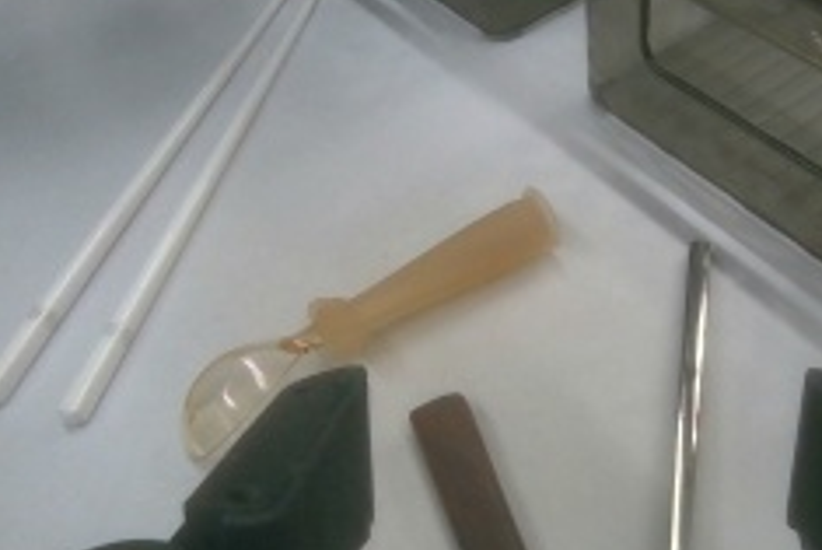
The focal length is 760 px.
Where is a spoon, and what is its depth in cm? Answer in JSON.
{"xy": [505, 239], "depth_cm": 23.2}
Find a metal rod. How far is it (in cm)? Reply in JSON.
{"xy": [697, 289], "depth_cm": 23.0}
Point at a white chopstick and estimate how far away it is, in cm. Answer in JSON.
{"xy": [85, 394], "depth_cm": 22.6}
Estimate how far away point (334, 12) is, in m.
0.340
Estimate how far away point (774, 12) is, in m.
0.191
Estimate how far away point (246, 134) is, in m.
0.297
